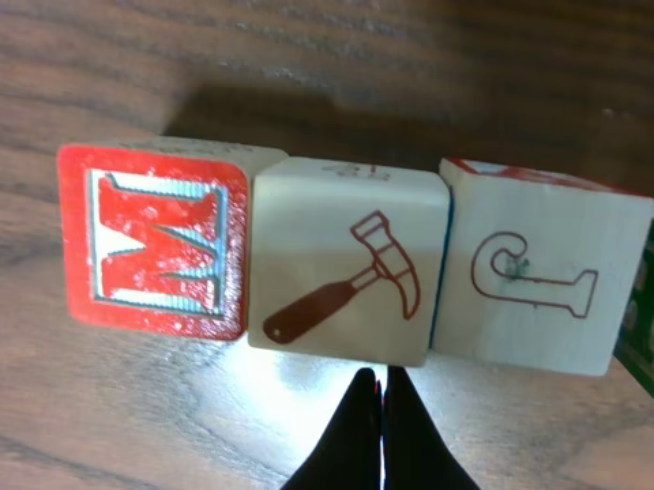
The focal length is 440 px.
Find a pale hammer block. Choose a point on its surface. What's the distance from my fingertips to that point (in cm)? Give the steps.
Where the fingertips would meet: at (372, 405), depth ≈ 9.5 cm
Pale hammer block: at (349, 259), depth ≈ 6.9 cm
Ahead = object depth - fingertip depth = 6.9 - 9.5 = -2.6 cm
Right of the fingertips ≈ -0.4 cm
Down from the fingertips ≈ -3.2 cm
Straight-line distance = √(ahead² + right² + down²) = √((-2.6)² + (-0.4)² + (-3.2)²) = 4.1 cm
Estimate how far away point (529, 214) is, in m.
0.066
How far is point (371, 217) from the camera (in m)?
0.067
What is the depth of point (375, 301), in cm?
7.1
